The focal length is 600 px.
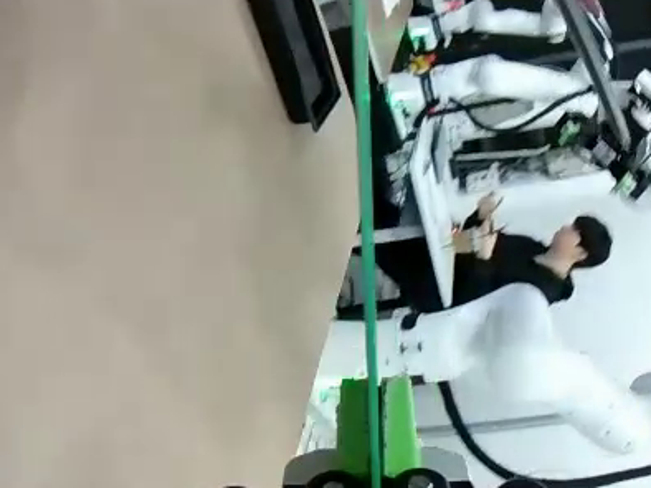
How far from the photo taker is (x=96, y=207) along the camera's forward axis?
34.8cm

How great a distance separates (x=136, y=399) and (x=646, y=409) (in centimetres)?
82.8

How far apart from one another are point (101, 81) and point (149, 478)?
25.4 centimetres

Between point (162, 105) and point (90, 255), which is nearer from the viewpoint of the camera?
point (90, 255)

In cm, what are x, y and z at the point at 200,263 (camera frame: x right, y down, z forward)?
(-9.6, 1.5, 45.2)

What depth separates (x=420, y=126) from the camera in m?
2.034

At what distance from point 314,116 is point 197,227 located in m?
0.274

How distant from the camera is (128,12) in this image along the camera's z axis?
1.315ft

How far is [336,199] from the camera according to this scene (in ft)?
2.551

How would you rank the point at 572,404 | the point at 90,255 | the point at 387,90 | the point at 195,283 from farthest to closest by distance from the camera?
the point at 387,90 → the point at 572,404 → the point at 195,283 → the point at 90,255

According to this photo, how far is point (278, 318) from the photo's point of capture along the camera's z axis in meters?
0.563

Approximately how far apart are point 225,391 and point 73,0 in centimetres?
30.2

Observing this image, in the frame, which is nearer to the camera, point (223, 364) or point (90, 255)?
point (90, 255)

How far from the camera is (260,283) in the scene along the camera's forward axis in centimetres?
54.2

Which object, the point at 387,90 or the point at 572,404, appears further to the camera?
the point at 387,90

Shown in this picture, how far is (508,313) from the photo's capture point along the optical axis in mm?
877

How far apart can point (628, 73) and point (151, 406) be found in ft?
16.166

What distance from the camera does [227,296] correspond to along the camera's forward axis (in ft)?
1.578

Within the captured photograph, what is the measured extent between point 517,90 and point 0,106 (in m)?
1.723

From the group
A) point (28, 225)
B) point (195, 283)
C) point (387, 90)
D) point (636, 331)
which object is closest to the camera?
point (28, 225)

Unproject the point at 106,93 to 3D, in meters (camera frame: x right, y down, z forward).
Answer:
(-0.145, -0.098, 0.370)

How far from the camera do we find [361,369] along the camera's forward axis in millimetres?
922

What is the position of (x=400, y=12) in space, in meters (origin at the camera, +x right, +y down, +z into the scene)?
(0.282, -0.906, 2.215)
